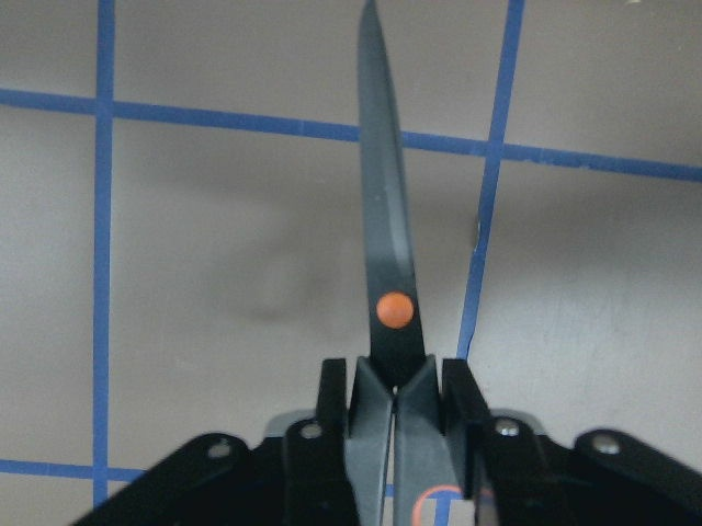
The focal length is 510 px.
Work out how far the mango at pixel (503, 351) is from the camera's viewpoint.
not found
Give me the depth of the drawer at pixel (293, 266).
no drawer visible
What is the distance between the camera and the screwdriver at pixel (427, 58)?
not visible
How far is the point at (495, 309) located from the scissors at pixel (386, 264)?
21.5 cm
